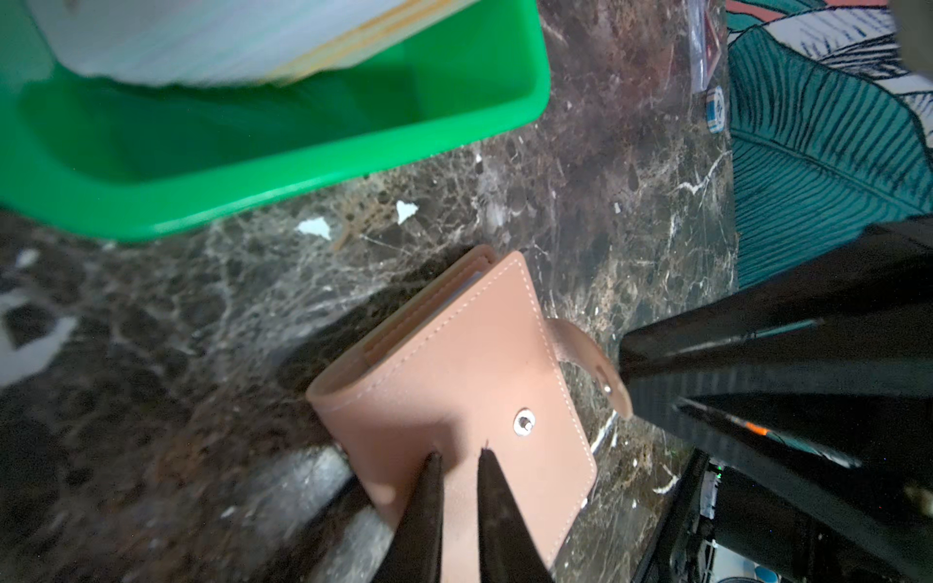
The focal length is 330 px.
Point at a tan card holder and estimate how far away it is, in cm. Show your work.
Pixel: (448, 383)
Edges: (380, 513), (592, 341)
Size in pixels = √((592 - 380)² + (513 - 341)²) = 273 px
Real size ≈ 8.2 cm
Distance = focal length · real size / size in pixels = 330 · 8.2 / 273 = 9.9 cm
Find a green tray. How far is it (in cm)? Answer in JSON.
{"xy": [95, 136], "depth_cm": 6.0}
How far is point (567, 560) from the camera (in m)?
0.168
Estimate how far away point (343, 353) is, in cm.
9.1
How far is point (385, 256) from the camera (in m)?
0.099
